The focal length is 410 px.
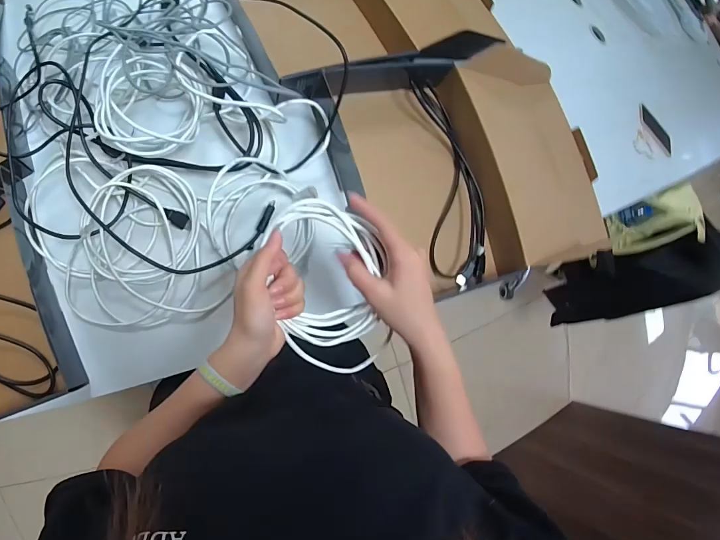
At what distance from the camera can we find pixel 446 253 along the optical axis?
619 mm

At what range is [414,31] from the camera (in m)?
0.578

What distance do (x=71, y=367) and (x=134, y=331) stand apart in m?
0.111

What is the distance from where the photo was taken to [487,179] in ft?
2.053

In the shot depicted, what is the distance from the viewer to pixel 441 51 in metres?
0.603

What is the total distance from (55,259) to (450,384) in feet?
1.716

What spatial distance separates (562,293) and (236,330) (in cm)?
112.2

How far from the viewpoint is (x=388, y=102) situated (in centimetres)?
63.8

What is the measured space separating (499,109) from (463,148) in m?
0.096

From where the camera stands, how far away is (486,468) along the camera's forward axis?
0.357 metres

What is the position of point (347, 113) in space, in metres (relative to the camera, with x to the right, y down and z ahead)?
(-0.009, -0.251, 0.628)

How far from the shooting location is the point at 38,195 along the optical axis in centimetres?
46.8

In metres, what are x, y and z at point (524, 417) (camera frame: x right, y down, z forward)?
(0.701, 0.563, 1.487)

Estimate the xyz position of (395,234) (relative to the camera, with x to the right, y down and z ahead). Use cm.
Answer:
(3.2, -3.1, 36.1)

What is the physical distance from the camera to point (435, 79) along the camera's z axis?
0.652 m

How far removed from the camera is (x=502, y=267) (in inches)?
25.62
